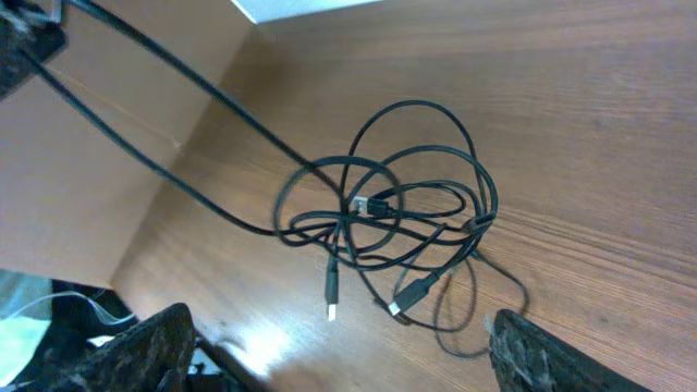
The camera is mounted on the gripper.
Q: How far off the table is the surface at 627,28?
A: Roughly 0.0 cm
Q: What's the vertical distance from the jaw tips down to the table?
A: Roughly 33.6 cm
